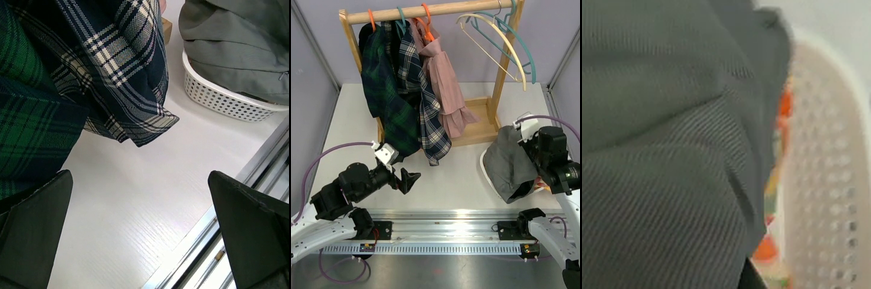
The distance from the camera to the white basket @ (839, 234) is 38.8 cm.
Seen from the camera, pixel (857, 254) lies at a depth of 37.6 cm.
The distance from the camera to pixel (829, 68) is 36.5 cm.
Checking pixel (818, 85) against pixel (864, 83), the one with less depth is pixel (818, 85).
